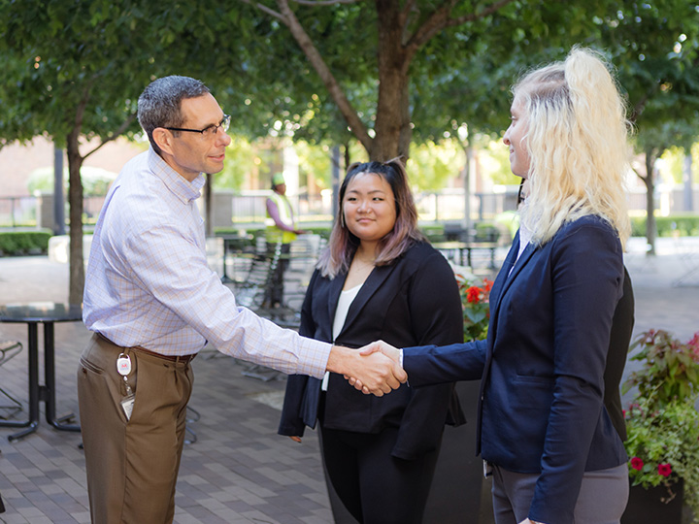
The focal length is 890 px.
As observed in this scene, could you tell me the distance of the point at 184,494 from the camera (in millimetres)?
5395

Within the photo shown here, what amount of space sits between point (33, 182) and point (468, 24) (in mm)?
35138

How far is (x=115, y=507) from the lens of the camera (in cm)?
279

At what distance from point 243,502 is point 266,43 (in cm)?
536

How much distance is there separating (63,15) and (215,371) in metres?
3.79

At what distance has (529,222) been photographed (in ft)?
7.42

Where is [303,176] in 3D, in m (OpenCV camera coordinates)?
(-2.96, -5.51, 57.20)

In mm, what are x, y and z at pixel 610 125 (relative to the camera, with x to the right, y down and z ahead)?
(644, -337, 2194)

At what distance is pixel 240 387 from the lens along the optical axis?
8474mm

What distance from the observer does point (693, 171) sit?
58.9 metres

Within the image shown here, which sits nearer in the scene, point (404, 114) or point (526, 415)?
point (526, 415)

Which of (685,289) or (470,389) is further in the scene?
(685,289)

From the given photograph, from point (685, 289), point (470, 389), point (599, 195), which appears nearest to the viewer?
point (599, 195)

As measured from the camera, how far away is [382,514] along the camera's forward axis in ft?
10.8

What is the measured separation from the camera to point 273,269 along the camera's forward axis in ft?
34.8

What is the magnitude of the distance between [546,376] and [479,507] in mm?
2104

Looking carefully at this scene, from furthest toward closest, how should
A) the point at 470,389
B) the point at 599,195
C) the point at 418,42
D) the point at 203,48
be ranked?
the point at 203,48
the point at 418,42
the point at 470,389
the point at 599,195

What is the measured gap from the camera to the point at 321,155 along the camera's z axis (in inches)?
1369

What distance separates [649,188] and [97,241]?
67.1ft

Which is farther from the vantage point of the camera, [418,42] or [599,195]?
[418,42]

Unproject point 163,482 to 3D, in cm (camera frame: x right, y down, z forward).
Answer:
(-59, 70, 285)

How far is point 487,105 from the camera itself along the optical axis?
13944 millimetres

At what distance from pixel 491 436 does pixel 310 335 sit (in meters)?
1.49
